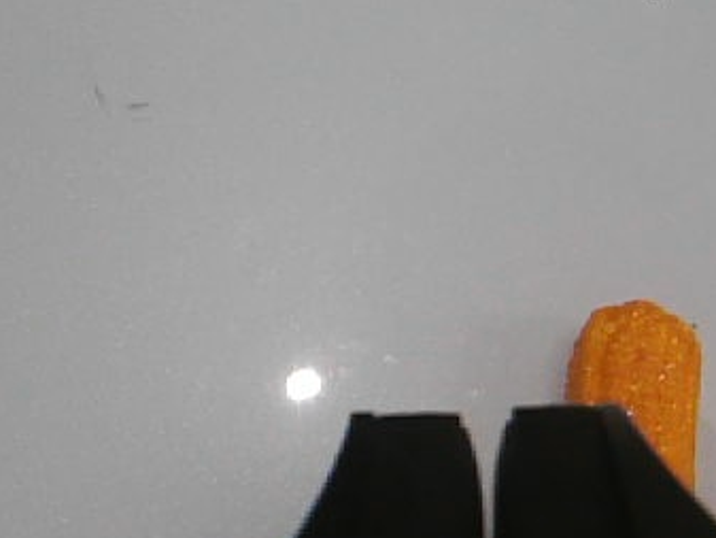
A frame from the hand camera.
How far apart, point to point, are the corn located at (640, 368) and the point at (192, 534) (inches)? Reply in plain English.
My estimate is 6.4 inches.
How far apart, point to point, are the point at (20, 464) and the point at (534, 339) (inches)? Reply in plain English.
My estimate is 7.6 inches.
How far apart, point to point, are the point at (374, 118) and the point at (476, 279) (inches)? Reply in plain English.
My estimate is 4.1 inches.
